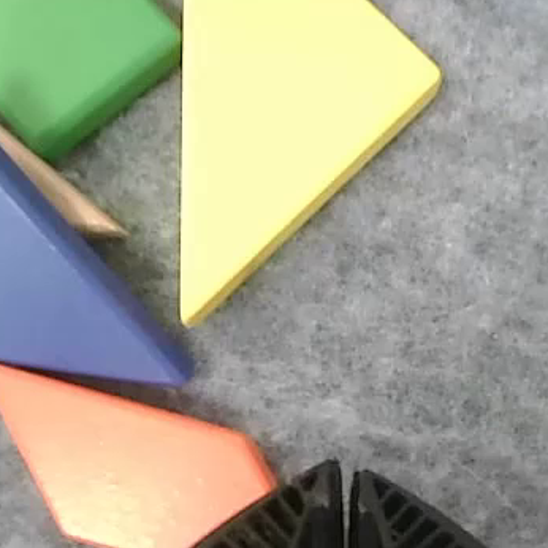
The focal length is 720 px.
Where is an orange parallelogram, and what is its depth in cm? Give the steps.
Location: (132, 474)
Edges: (93, 543), (134, 402)
Apparent size = √((134 − 93)² + (543 − 402)²) = 147 px
True size ≈ 2.7 cm
Distance = focal length × true size ÷ apparent size = 720 × 2.7 ÷ 147 = 13.2 cm
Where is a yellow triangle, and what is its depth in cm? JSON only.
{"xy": [276, 132], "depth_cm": 14.1}
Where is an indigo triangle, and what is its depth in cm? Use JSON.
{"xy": [3, 260], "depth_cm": 12.9}
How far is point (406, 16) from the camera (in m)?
0.145
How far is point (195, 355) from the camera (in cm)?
14.2
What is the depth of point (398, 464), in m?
0.142
